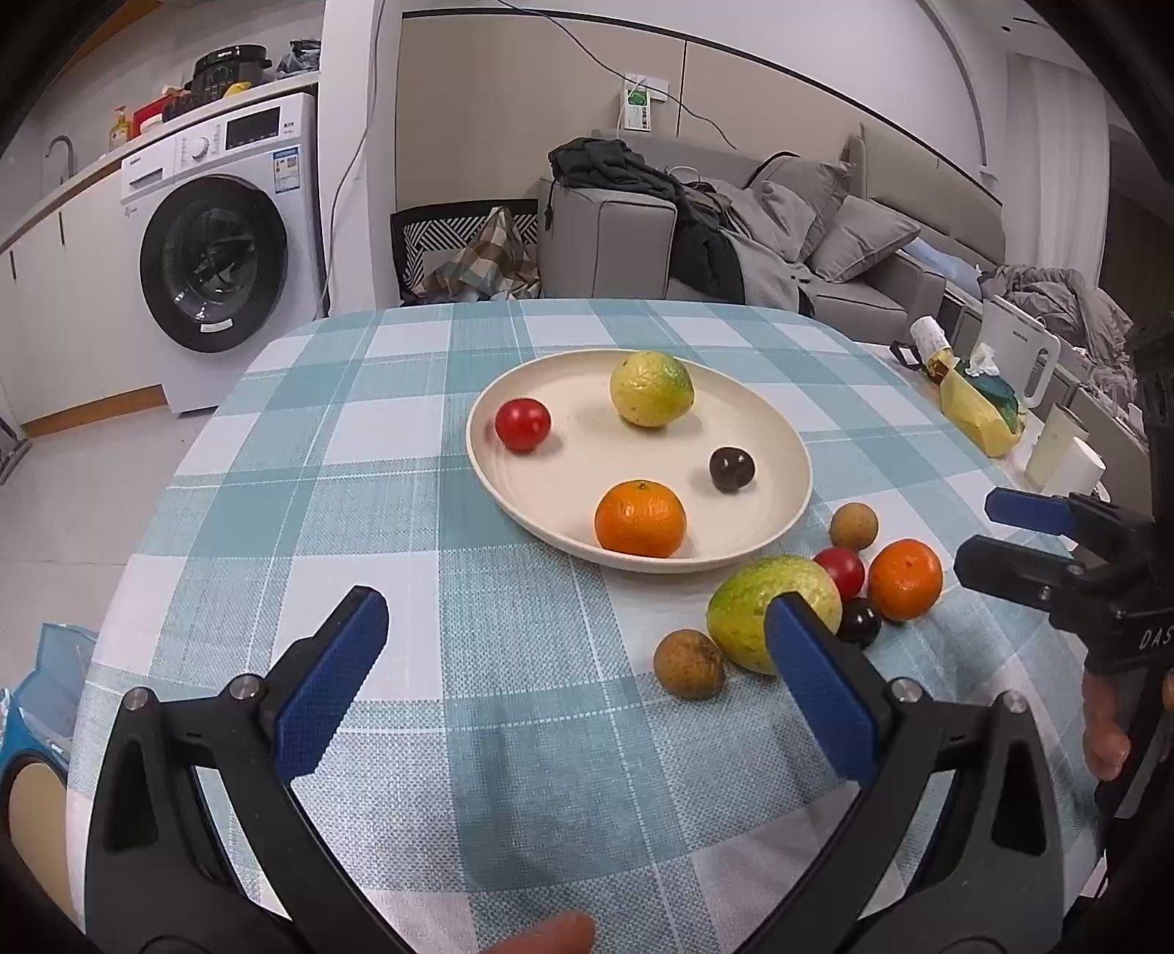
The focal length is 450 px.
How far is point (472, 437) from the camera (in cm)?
23.2
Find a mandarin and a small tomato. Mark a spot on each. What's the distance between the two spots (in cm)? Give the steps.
Mandarin: at (640, 518), depth ≈ 18.3 cm
Small tomato: at (523, 424), depth ≈ 24.4 cm
Offset across the image ≈ 7.0 cm
Depth offset = 24.4 - 18.3 = 6.1 cm
Distance = sqrt(offset across the image^2 + depth offset^2) = sqrt(7.0^2 + 6.1^2) = 9.3 cm
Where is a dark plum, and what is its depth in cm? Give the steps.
Position in the image: (732, 468)
Edges: (732, 447), (732, 493)
Apparent size = 493 - 447 = 46 px
True size ≈ 2.6 cm
Depth = focal length * true size / apparent size = 450 * 2.6 / 46 = 25.4 cm
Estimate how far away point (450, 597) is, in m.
0.186
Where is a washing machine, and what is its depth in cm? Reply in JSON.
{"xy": [221, 250], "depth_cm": 95.6}
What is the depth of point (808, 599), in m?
0.138
